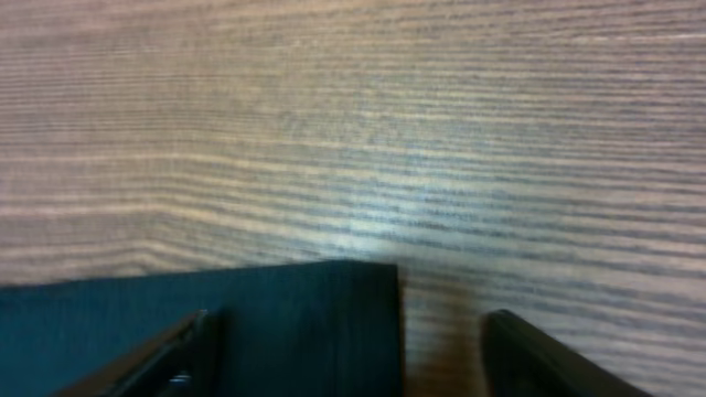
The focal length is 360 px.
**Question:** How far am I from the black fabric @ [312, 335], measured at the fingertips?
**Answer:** About 1.4cm

